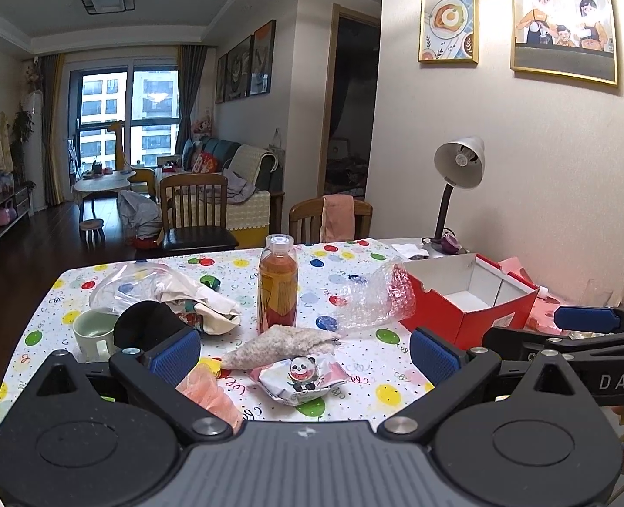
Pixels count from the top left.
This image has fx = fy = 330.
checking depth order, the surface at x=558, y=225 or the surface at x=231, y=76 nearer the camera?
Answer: Weighing the surface at x=558, y=225 against the surface at x=231, y=76 for camera distance, the nearer is the surface at x=558, y=225.
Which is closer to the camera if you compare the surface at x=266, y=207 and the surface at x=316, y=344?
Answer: Between the surface at x=266, y=207 and the surface at x=316, y=344, the lens is nearest to the surface at x=316, y=344.
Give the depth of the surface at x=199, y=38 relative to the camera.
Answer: The surface at x=199, y=38 lies at roughly 3.67 meters from the camera.
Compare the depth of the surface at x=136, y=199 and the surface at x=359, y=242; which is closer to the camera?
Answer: Of the surface at x=136, y=199 and the surface at x=359, y=242, the one in front from the camera's view is the surface at x=359, y=242.
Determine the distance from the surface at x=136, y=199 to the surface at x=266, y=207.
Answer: The real-world distance between the surface at x=136, y=199 and the surface at x=266, y=207 is approximately 1.16 meters.
